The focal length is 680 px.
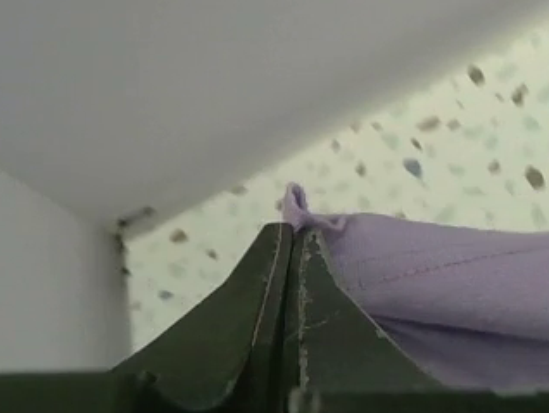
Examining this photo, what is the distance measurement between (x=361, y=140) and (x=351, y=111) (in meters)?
0.040

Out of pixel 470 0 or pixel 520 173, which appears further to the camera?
pixel 470 0

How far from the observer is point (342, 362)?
0.080m

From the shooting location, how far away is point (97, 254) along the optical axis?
712 mm

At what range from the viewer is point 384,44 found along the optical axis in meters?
0.600

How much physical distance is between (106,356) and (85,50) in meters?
0.275

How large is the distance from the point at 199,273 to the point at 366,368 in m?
0.565

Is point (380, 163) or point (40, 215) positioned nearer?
point (380, 163)

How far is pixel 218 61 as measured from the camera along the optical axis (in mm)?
581

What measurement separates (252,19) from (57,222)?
0.936 ft

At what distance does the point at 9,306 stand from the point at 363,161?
12.52 inches

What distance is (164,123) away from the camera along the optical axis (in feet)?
2.069

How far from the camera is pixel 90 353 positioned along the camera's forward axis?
24.94 inches

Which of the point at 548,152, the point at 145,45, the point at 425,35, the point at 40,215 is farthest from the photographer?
the point at 40,215

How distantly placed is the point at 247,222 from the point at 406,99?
0.185 metres

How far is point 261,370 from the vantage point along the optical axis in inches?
3.11

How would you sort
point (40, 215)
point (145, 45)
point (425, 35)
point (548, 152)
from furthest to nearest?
point (40, 215), point (425, 35), point (145, 45), point (548, 152)

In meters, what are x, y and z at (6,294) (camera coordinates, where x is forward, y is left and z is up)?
(0.576, 0.217, -0.070)

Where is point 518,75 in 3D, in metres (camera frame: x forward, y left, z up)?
(0.558, -0.211, 0.113)

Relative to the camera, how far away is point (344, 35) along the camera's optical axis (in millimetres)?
583

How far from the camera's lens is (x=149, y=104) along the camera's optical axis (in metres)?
0.608

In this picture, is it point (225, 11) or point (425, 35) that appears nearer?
point (225, 11)

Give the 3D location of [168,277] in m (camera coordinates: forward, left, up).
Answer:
(0.651, 0.098, -0.065)
